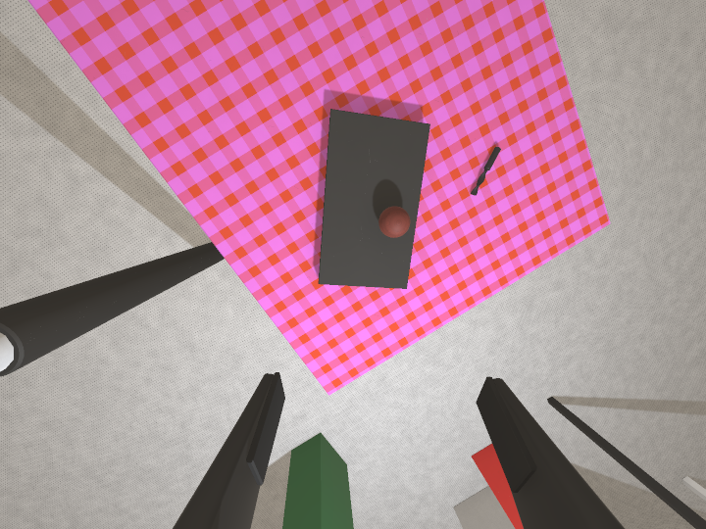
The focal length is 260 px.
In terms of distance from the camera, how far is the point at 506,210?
41.8 centimetres

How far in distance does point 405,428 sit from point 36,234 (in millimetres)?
1931

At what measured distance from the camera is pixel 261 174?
1.183 ft

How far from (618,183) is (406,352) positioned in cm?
137.4

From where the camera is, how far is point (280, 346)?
1250 mm

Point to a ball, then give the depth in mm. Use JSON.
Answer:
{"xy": [394, 221], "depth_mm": 330}

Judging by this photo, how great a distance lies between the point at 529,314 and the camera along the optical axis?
54.91 inches

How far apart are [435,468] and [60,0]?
84.94 inches

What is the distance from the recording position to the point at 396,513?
1.585 m

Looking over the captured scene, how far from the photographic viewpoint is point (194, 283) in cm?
113.5

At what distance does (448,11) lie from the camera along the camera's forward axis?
13.64 inches

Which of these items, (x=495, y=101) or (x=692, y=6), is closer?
(x=495, y=101)

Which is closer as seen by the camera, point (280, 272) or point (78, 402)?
point (280, 272)

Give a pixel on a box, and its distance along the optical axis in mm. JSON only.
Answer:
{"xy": [362, 190], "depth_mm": 357}

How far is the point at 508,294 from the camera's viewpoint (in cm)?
135.0

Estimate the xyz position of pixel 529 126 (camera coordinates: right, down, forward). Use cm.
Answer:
(27.3, -21.3, 39.4)

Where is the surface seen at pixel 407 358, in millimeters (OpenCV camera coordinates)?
(289, 497, 1355)

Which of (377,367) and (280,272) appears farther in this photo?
(377,367)

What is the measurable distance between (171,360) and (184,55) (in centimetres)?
129.7
